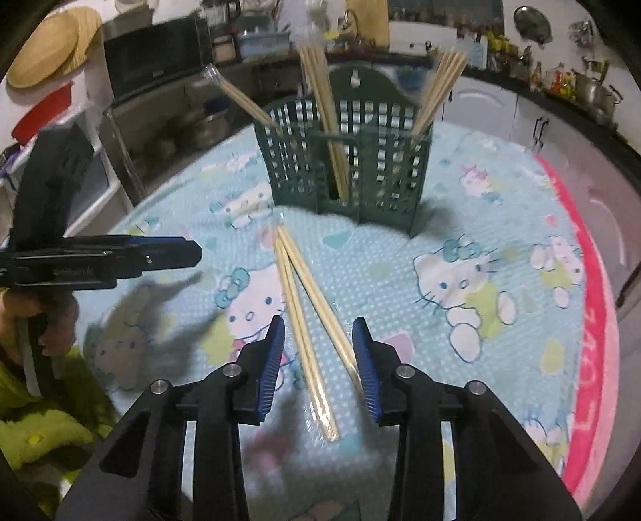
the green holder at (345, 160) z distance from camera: 223 millimeters
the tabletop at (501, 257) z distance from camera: 203 millimeters
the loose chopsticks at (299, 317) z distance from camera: 187 millimeters
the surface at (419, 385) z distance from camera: 68 millimeters
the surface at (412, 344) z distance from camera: 165 millimeters
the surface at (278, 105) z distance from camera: 241 millimeters
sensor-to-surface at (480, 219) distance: 244 millimeters
